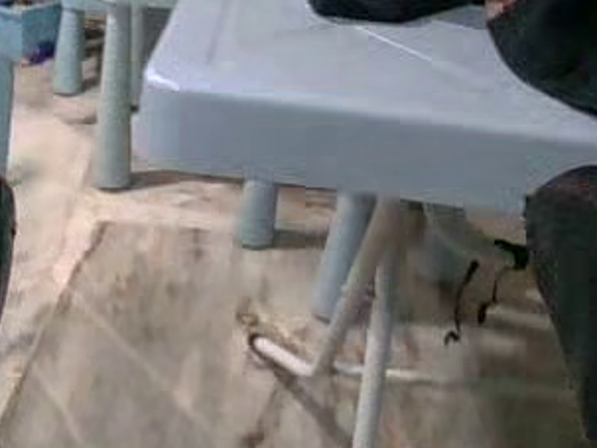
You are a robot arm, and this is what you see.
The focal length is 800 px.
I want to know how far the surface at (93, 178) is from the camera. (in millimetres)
It's about 1606 millimetres away.

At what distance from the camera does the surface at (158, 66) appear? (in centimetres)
It's roughly 33.9 centimetres from the lens.

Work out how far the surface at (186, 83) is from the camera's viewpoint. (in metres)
Looks like 0.326 metres.

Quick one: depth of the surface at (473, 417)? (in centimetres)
About 119.9 centimetres.

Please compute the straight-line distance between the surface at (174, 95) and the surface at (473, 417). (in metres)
Roughly 0.980 metres in a straight line.

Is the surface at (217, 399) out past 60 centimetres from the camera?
yep

